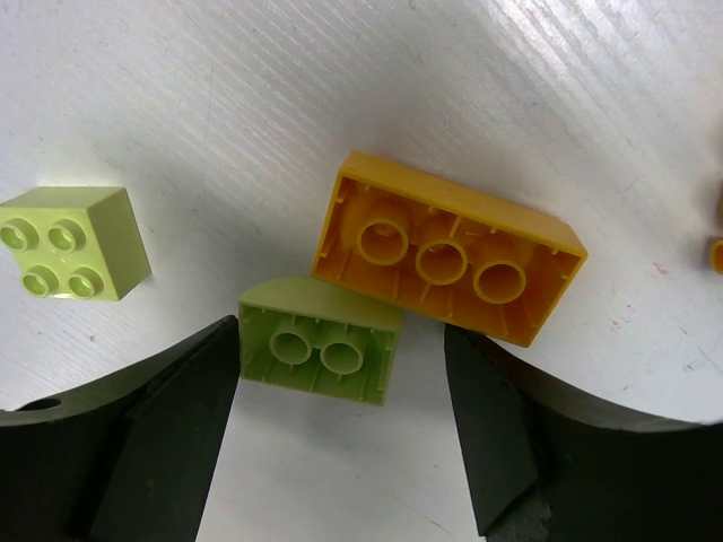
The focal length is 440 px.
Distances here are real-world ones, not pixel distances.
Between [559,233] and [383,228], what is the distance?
0.149ft

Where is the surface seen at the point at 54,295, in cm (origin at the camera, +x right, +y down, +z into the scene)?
(-10.0, 0.6, 14.2)

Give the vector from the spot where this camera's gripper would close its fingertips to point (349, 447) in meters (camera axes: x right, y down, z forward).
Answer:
(0.001, 0.055, 0.037)

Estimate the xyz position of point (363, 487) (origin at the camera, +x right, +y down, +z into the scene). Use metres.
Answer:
(0.001, 0.095, 0.199)

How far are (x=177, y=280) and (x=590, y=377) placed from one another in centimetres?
14.8

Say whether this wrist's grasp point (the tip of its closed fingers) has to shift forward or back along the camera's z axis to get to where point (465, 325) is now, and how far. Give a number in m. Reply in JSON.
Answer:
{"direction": "back", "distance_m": 0.029}

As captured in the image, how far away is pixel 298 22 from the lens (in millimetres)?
110

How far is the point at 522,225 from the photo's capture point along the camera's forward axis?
0.359 feet

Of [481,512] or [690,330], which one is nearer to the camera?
[481,512]

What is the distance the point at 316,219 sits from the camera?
13.6 cm

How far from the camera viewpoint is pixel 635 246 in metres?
0.126

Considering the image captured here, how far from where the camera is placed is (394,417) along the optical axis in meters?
0.174

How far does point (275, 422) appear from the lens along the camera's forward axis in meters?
0.185

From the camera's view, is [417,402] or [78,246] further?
[417,402]

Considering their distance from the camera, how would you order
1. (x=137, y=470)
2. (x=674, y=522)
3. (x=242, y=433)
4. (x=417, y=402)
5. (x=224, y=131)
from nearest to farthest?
(x=674, y=522) → (x=137, y=470) → (x=224, y=131) → (x=417, y=402) → (x=242, y=433)

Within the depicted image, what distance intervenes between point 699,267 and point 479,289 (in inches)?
2.68

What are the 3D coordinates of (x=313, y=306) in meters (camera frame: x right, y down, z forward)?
(-0.014, 0.008, 0.129)

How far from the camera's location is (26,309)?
174 mm

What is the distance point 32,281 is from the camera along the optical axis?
0.139 meters

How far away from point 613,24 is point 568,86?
0.015 metres

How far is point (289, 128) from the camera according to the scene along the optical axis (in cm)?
12.3

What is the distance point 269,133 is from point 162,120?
0.106ft

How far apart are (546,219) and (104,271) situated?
13.1 centimetres

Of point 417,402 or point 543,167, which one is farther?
point 417,402

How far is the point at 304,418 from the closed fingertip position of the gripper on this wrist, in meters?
0.055

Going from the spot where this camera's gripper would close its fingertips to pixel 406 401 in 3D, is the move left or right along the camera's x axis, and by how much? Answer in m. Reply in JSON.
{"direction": "right", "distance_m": 0.023}

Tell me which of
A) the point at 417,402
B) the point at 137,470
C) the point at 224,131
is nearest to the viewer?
the point at 137,470
